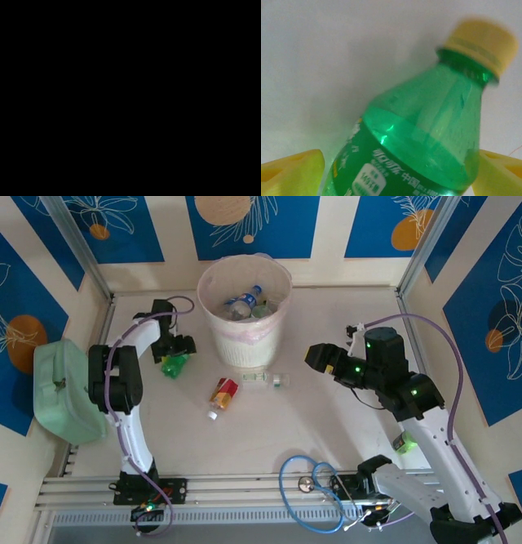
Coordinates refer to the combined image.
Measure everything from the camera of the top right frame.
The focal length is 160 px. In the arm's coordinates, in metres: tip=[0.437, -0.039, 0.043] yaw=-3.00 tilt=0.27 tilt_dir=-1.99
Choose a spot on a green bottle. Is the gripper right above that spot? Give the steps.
Green bottle: pixel (424, 135)
Going straight down, the gripper lands at: (394, 157)
Error right in the picture: about 0.009 m
Error up in the picture: about 0.024 m
Picture right, in the arm's axes = (cos(yaw), sin(yaw)) = (cos(-3.00), sin(-3.00)) = (-0.990, -0.141)
Picture up, in the arm's axes = (-sin(yaw), cos(yaw)) = (0.141, -0.990)
Move = error right * picture right + error up * picture up = 0.009 * (-0.990, -0.141) + 0.024 * (0.141, -0.990) = (-0.006, -0.025) m
Goal = tip + move = (0.437, -0.039) + (-0.006, -0.025) = (0.431, -0.064) m
Distance to move = sqrt((-0.006)^2 + (-0.025)^2) = 0.026 m
Lined up (within 0.02 m)? 0.026 >= 0.02, so no
